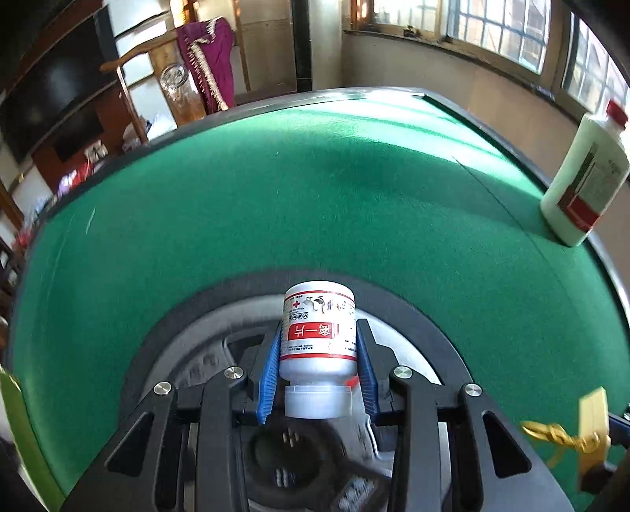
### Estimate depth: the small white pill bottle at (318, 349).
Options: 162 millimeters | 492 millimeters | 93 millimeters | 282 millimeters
93 millimeters

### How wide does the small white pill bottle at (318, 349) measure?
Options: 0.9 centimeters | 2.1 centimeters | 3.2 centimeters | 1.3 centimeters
3.2 centimeters

